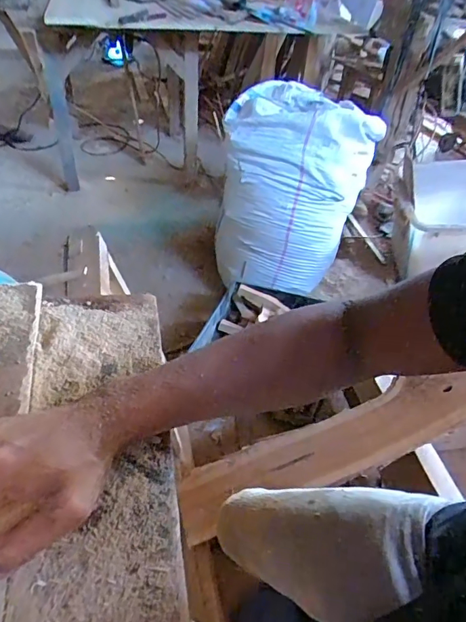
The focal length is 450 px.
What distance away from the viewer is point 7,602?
0.293 m

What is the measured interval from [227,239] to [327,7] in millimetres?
886

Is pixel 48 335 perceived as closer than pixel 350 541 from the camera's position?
Yes

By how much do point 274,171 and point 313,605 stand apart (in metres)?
1.099

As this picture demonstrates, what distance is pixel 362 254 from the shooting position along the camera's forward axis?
1840 mm

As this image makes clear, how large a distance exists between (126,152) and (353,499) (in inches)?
89.93

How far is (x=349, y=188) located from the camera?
4.557 feet

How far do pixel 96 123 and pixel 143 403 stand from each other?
7.859ft

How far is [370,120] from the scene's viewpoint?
1.365 meters

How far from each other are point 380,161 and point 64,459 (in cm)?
205.4

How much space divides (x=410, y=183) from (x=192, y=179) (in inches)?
36.08

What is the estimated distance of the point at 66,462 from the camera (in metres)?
0.311

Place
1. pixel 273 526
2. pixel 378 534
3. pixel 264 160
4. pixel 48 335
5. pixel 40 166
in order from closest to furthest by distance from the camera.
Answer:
pixel 48 335 → pixel 378 534 → pixel 273 526 → pixel 264 160 → pixel 40 166

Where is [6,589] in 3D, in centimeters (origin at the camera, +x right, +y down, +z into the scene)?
(-15.0, 18.4, 29.9)

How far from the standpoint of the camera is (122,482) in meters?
0.366

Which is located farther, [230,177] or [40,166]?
[40,166]

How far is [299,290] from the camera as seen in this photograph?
161.1 centimetres

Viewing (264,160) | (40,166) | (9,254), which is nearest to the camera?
(264,160)

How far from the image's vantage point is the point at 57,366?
0.442 meters

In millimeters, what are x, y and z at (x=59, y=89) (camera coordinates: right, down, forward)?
(-721, -924, 1884)

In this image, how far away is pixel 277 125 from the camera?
1.300 m

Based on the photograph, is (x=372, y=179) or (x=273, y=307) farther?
(x=372, y=179)

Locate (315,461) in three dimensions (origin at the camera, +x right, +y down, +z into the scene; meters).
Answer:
(0.187, 0.340, 1.021)
